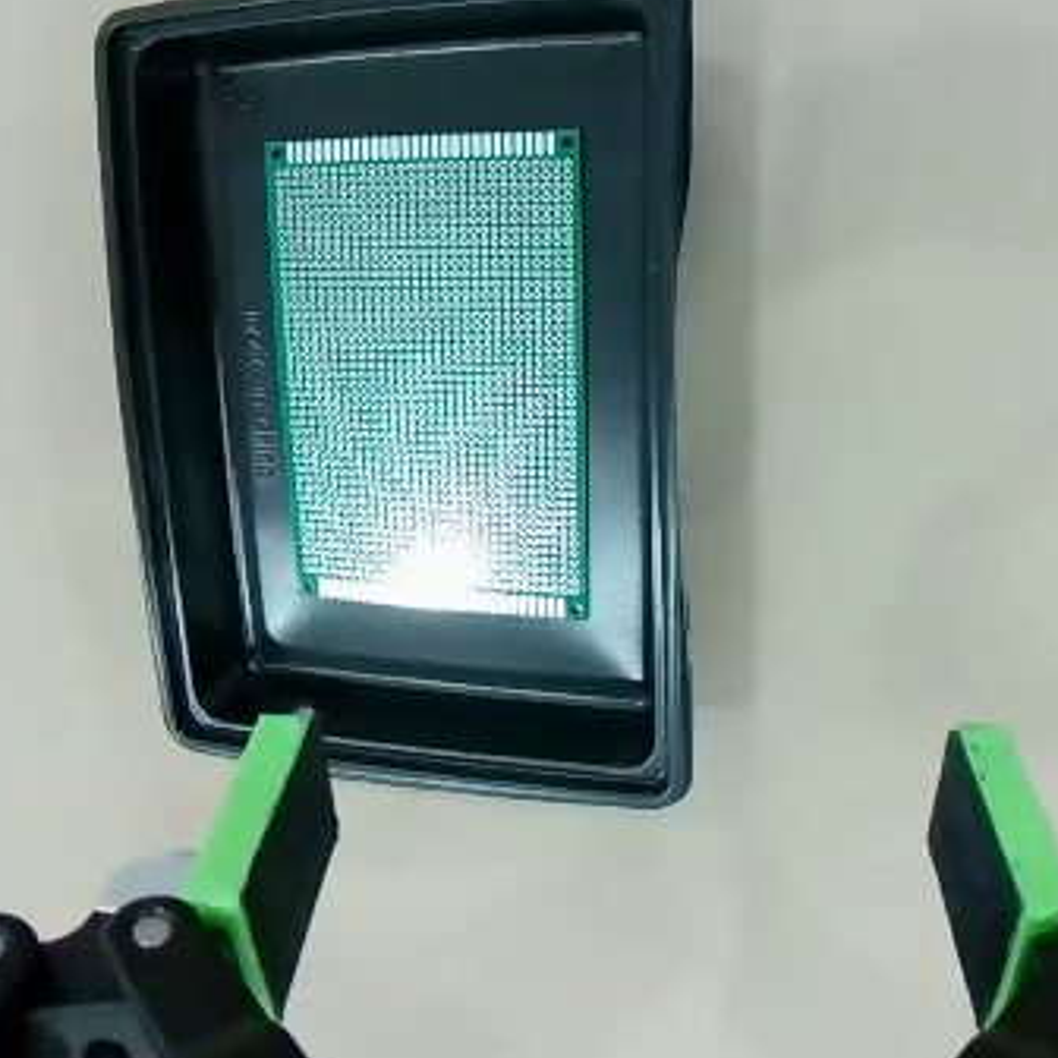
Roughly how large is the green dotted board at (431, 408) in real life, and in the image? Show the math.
Physical size: about 11.8 cm
Opposite edges: (422, 138), (439, 607)
Size in pixels = sqrt((439 - 422)^2 + (607 - 138)^2) = 469 px
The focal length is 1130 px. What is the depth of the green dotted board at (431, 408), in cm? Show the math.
Depth = focal length * physical size / size in pixels = 1130 * 11.8 / 469 = 28.4 cm
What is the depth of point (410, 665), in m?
0.29
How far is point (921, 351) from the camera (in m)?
0.25
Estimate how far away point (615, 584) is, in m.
0.28
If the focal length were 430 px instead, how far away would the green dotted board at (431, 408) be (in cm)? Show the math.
Depth = focal length * physical size / size in pixels = 430 * 11.8 / 469 = 10.8 cm
